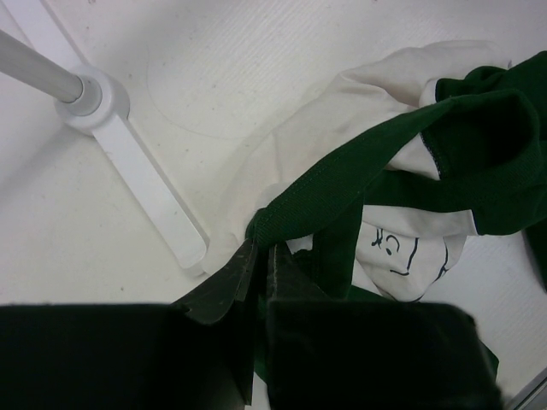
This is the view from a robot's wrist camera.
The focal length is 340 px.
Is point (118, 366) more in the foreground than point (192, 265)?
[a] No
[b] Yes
b

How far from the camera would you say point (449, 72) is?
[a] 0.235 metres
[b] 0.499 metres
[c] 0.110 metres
a

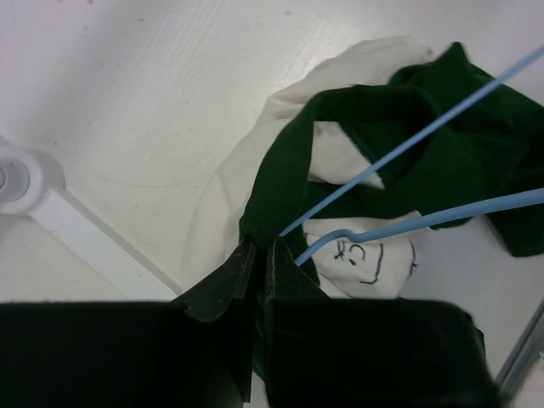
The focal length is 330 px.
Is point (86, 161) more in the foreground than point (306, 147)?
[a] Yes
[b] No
b

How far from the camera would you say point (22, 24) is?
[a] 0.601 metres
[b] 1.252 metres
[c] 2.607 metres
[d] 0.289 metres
d

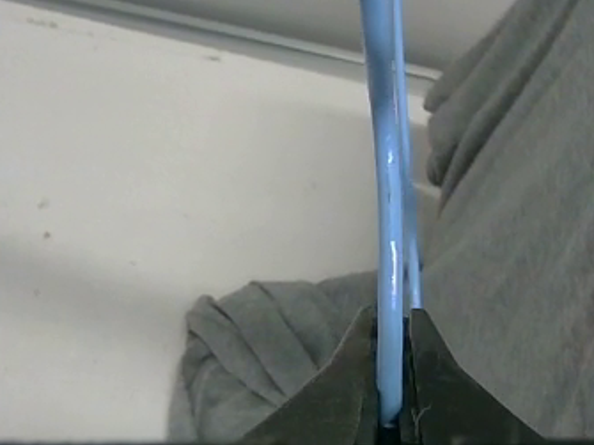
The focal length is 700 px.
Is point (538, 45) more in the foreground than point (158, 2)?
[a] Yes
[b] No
a

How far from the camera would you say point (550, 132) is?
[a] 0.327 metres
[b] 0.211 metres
a

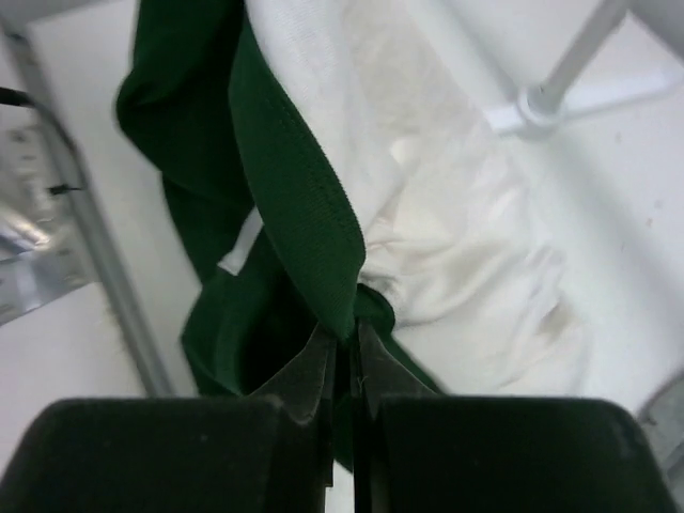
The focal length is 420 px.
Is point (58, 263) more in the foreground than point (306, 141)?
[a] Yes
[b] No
b

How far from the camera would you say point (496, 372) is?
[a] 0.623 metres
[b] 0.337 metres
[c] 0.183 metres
b

